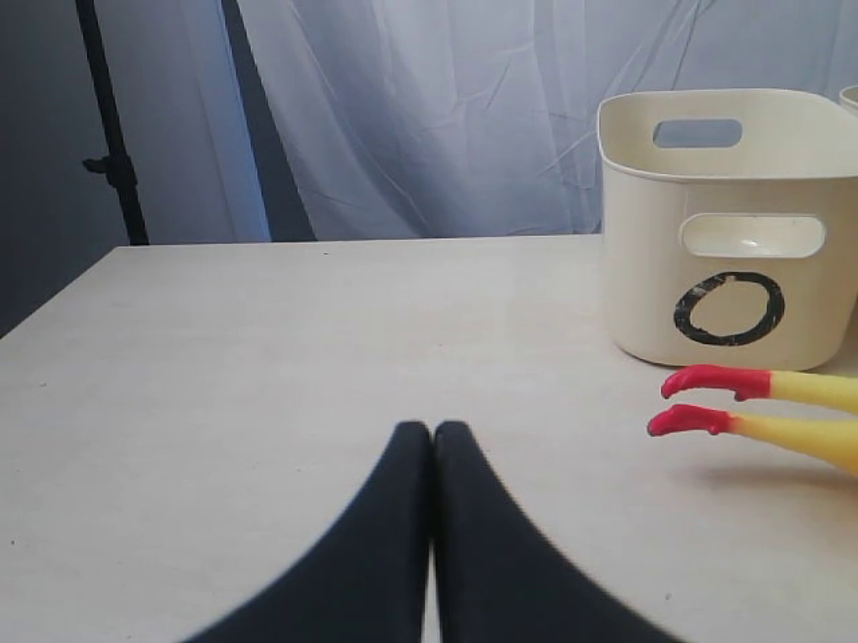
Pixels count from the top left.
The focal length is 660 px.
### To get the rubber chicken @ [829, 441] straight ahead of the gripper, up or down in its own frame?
Down.

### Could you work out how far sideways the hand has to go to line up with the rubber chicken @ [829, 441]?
Right by 0.208 m.

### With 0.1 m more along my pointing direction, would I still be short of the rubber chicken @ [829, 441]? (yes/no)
Yes.

